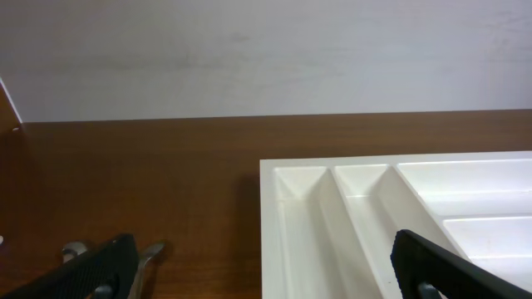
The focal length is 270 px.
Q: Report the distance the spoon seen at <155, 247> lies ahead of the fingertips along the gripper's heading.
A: 14.7 centimetres in the pointing direction.
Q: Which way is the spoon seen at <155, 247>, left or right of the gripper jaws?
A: Hmm, left.
